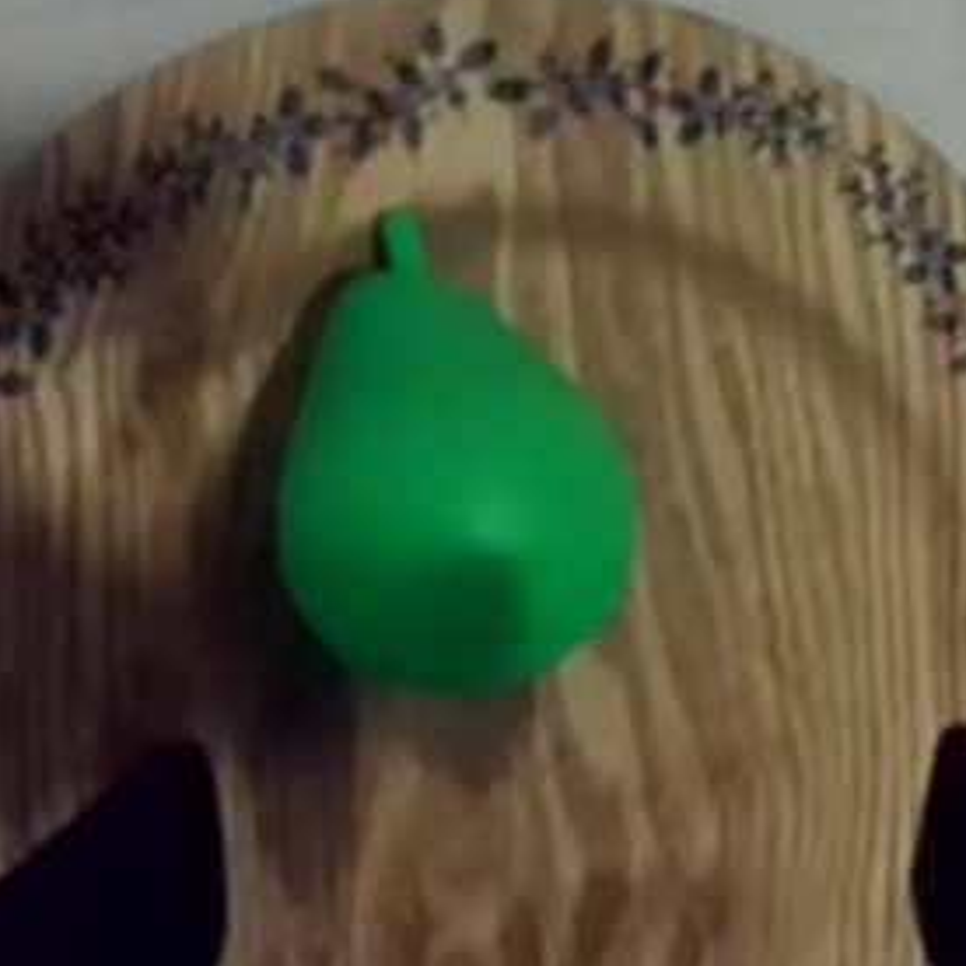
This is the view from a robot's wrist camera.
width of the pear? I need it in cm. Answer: about 7.5 cm
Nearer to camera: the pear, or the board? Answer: the pear
